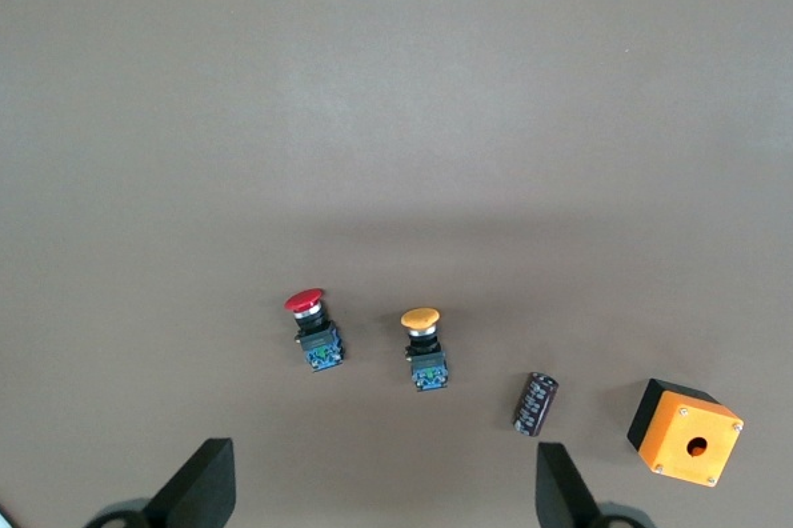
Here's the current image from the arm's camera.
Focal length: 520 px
Q1. How distant is the red button from the gripper fingertips?
Options: 37 cm | 8 cm | 22 cm | 13 cm
A1. 37 cm

